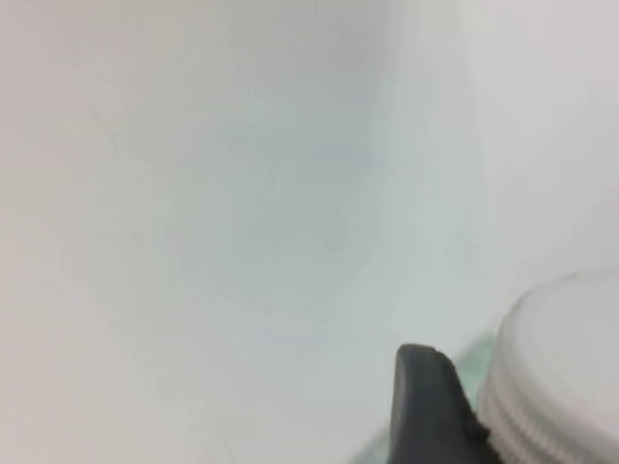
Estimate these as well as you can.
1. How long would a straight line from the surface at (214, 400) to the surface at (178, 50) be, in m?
0.246
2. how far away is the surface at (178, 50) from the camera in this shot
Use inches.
15.1
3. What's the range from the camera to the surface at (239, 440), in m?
0.518
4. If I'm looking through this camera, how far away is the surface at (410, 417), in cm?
8.4
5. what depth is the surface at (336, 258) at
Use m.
0.542
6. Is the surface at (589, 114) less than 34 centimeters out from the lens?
Nope
